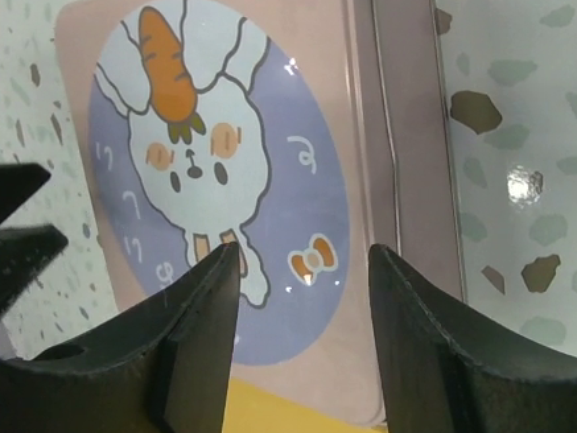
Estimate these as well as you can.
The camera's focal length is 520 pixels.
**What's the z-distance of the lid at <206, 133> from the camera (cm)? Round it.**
21 centimetres

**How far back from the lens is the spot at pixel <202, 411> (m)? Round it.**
0.10 metres

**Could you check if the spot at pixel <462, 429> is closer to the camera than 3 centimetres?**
no

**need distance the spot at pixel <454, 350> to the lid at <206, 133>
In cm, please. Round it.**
16 centimetres

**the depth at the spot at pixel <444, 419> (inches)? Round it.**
3 inches

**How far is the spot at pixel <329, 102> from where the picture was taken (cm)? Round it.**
17 centimetres

